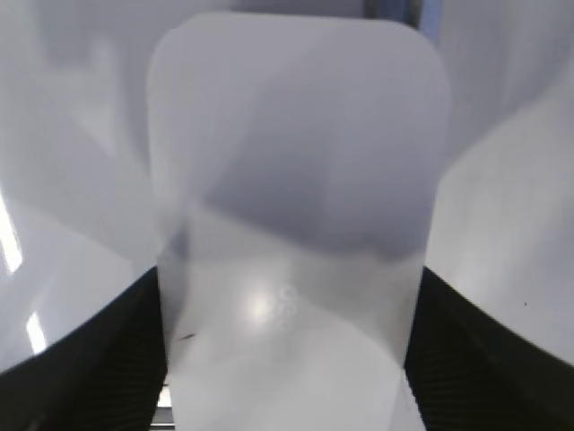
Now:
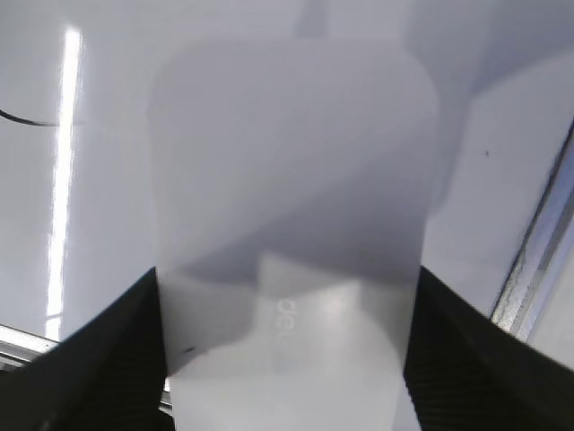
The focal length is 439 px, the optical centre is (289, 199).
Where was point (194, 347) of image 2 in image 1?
moved
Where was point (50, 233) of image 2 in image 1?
out of view
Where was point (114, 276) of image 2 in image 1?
out of view
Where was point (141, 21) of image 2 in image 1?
out of view
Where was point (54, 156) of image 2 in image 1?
out of view
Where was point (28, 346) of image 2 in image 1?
out of view
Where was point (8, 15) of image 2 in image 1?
out of view
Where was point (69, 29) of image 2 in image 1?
out of view
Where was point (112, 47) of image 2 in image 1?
out of view
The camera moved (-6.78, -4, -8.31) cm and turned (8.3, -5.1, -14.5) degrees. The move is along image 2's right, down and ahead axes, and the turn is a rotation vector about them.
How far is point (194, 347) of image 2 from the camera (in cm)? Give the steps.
In image 1: it moved, so can't triangulate
Depth: about 10.7 cm
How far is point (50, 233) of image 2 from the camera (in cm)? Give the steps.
In image 1: out of view, so can't triangulate
Depth: about 23.6 cm
